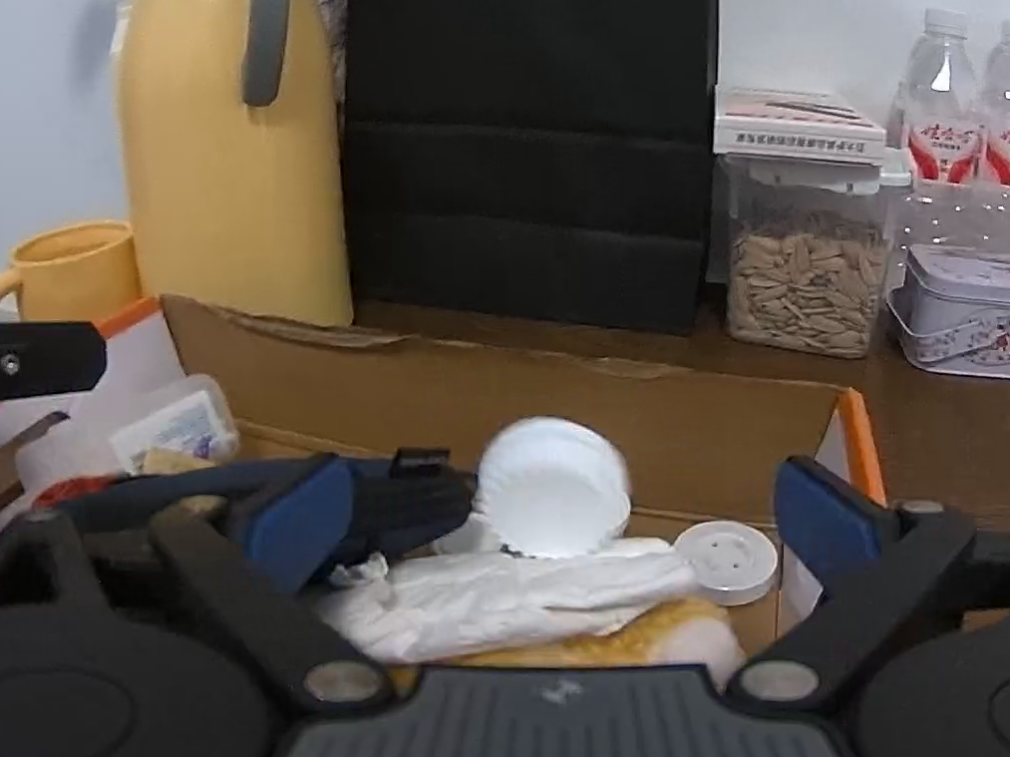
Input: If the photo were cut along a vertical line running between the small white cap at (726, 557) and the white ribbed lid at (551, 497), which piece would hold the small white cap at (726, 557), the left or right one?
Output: Right.
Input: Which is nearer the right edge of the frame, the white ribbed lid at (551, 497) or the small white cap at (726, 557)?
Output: The small white cap.
